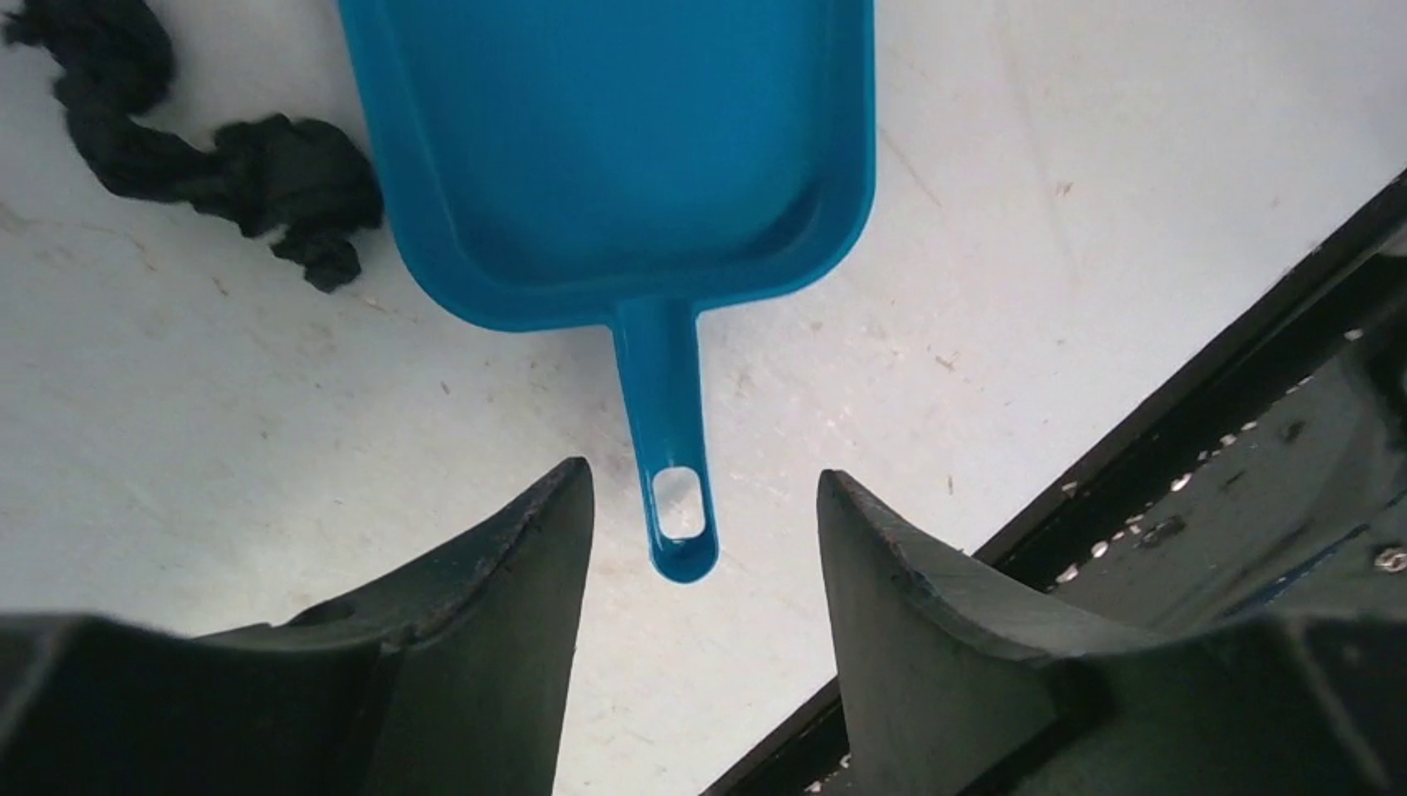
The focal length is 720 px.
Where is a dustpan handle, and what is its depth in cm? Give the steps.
Position in the image: (657, 324)
Endpoints: (635, 444), (702, 438)
Apparent span = sqrt((702 - 635)^2 + (444 - 438)^2) = 67 px
Real span ≈ 1.9 cm
Depth = focal length * real span / apparent span = 720 * 1.9 / 67 = 20.4 cm
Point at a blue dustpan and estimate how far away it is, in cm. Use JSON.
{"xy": [623, 141], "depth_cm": 18.5}
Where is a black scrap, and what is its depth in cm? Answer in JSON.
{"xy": [286, 178], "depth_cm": 17.0}
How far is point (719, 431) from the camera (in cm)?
21.3
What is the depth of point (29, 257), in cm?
18.1
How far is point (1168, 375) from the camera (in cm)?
22.1
